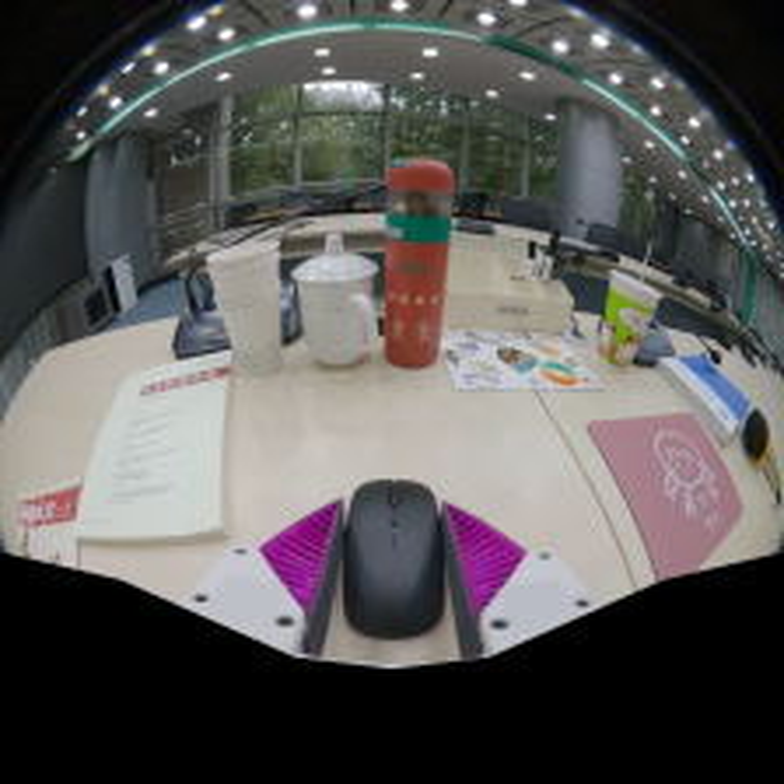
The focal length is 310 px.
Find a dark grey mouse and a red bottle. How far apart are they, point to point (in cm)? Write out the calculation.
Dark grey mouse: at (393, 551), depth ≈ 13.2 cm
Red bottle: at (421, 190), depth ≈ 23.2 cm
Difference across the image ≈ 25.7 cm
Depth difference = 23.2 − 13.2 = 10.0 cm
Total distance = √(difference across the image² + depth difference²) = √(25.7² + 10.0²) = 27.6 cm
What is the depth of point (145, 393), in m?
0.273
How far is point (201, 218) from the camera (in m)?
3.591
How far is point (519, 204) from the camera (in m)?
2.557
